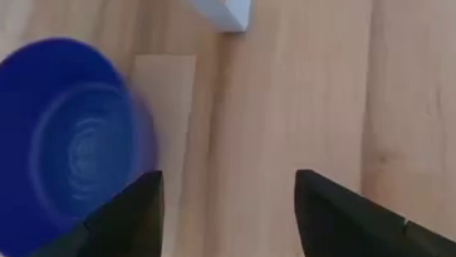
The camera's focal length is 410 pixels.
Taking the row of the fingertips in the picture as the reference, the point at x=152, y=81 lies above it.
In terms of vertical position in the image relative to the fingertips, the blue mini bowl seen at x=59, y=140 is further up.
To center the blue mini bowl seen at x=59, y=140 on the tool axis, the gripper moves 10.0 cm to the left and 4.7 cm down.
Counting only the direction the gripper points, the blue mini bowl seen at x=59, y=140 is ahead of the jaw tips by 15.0 cm.
